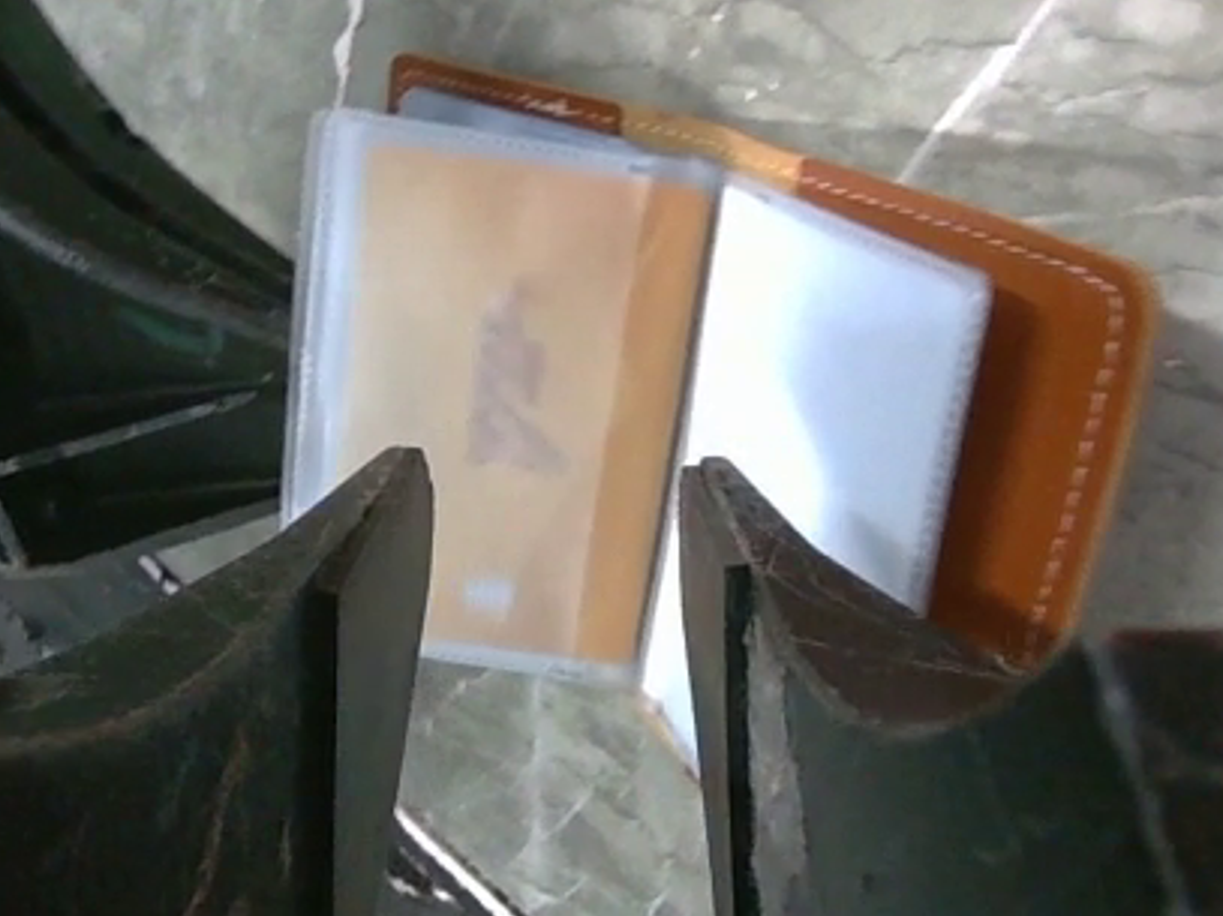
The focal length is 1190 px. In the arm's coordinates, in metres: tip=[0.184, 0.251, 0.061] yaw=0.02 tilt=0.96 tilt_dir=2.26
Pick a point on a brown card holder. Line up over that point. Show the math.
Brown card holder: pixel (1074, 310)
Going straight down, the gripper lands at: (728, 416)
Gap right in the image ≈ 0.049 m
Gap up in the image ≈ 0.022 m
Image right, in the arm's axes = (cos(yaw), sin(yaw)) = (cos(0.02), sin(0.02)) = (1.000, 0.020)
Image up, in the arm's axes = (-sin(yaw), cos(yaw)) = (-0.020, 1.000)
Move = gap right × image right + gap up × image up = 0.049 × (1.000, 0.020) + 0.022 × (-0.020, 1.000) = (0.049, 0.023) m
Target = tip + move = (0.184, 0.251) + (0.049, 0.023) = (0.233, 0.274) m
Distance to move = √(0.049² + 0.023²) = 0.054 m
Lined up to begin with (within 0.02 m)? 0.054 ≥ 0.02, so no
